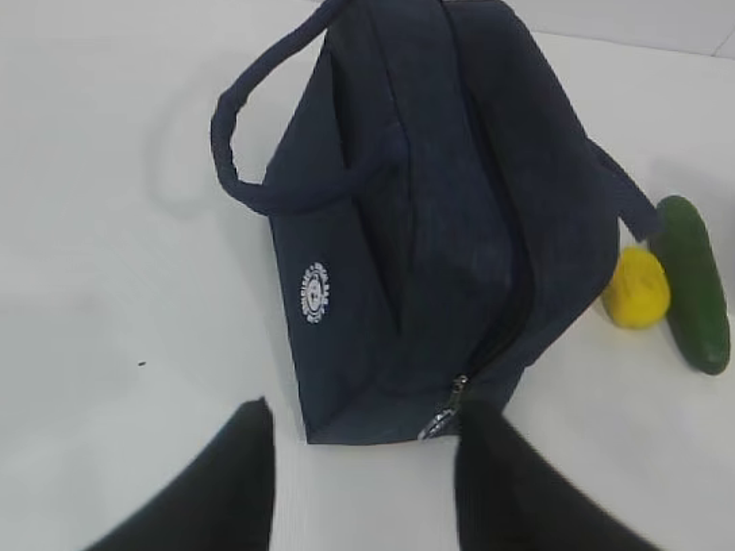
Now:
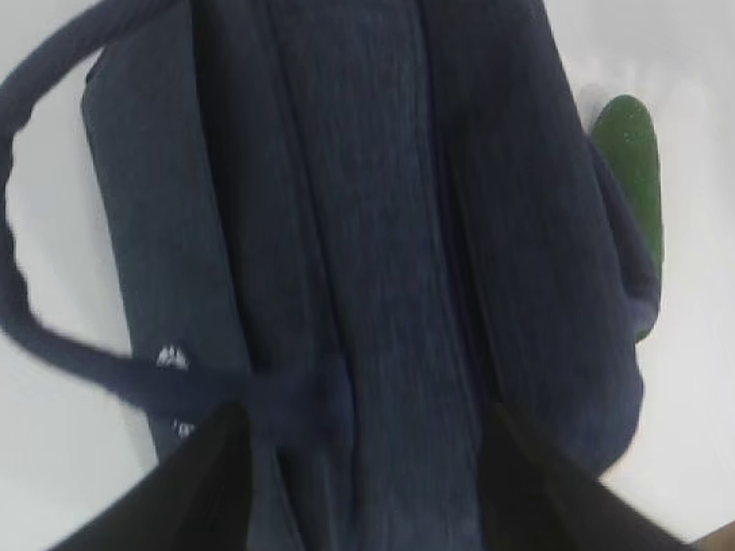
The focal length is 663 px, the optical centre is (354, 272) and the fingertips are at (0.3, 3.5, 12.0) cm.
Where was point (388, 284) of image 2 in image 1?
[432, 122]
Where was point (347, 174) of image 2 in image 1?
[407, 65]
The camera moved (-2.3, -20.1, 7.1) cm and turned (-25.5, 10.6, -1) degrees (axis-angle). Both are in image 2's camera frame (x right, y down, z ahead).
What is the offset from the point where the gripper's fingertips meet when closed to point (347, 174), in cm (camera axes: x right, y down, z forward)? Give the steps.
Same point in image 1: (407, 65)
Lens distortion: small
Corrected for the turn = (407, 65) rotated by (25.5, -10.6, 1) degrees = (287, -344)
Parallax in y = -344 - 174 = -518 px
Pixels from centre = -344 - 272 = -616 px
Depth = (focal length · move down - pixels from centre · move ahead) / parallax = (663 · (-20.1) - (-616) · 7.1) / (-518) = (-13326.3 - (-4373.6)) / (-518) = -8952.7 / (-518) = 17.3 cm
Right of the camera = (x - centre x) · depth / focal length = (347 - 354) · 17.3 / 663 = -0.2 cm
Down from the camera = (y - centre y) · depth / focal length = (174 - 272) · 17.3 / 663 = -2.6 cm
From the fingertips = (right, down, depth) - fingertips = (-0.2, -2.6, 17.3) - (0.3, 3.5, 12.0) = (-0.5, -6.1, 5.3) cm
If I closed now, would that point be between the fingertips? no
